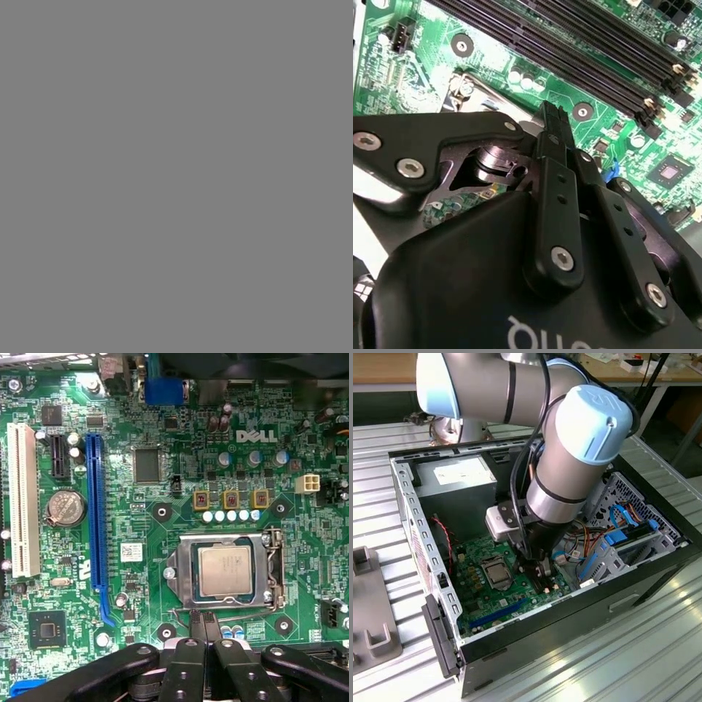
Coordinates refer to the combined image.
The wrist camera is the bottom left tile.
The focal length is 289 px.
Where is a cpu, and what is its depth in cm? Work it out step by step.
Position in the image: (225, 570)
Endpoints: (198, 571), (251, 569)
Span in the image = √((251 − 198)² + (571 − 569)²) = 53 px
True span ≈ 3.3 cm
Depth = focal length × true span ÷ span in the image = 289 × 3.3 ÷ 53 = 18.0 cm
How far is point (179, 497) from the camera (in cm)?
18.0
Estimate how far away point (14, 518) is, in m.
0.159
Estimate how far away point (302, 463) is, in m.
0.185
